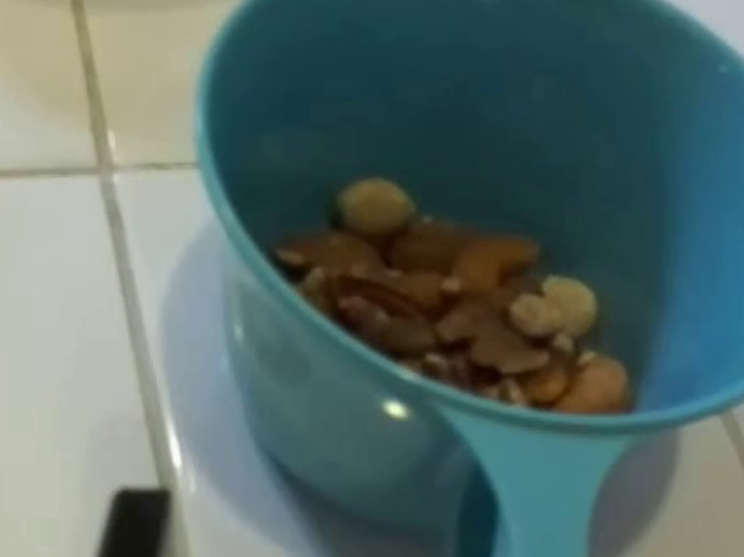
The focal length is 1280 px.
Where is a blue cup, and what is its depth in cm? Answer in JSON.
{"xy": [588, 159], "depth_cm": 22.9}
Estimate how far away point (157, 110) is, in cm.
26.9
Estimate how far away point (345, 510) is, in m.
0.219
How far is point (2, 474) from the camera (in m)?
0.213
